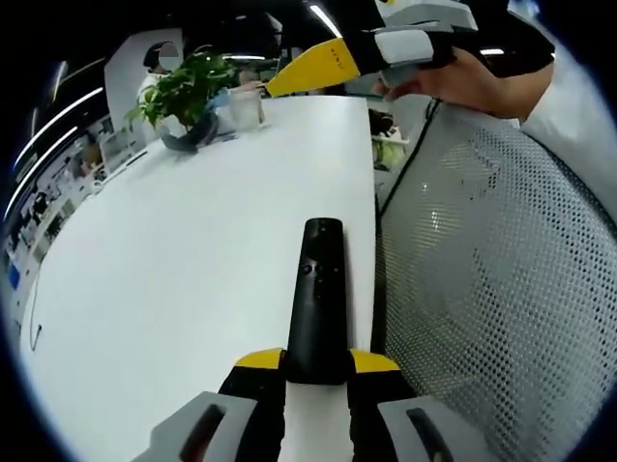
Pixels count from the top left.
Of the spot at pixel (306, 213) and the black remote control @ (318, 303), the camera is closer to the black remote control @ (318, 303).
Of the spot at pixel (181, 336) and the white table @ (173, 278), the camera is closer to the spot at pixel (181, 336).
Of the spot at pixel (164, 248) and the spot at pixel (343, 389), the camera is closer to the spot at pixel (343, 389).
